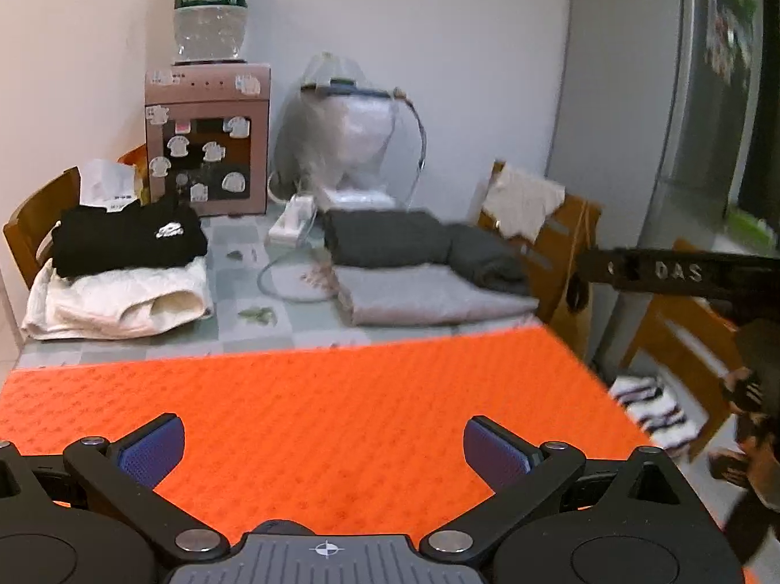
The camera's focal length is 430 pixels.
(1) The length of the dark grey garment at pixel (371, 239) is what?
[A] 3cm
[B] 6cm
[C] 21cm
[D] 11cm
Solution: C
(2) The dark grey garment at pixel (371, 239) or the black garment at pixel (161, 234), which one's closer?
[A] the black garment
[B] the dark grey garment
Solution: A
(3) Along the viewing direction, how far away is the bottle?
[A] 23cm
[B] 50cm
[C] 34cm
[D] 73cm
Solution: D
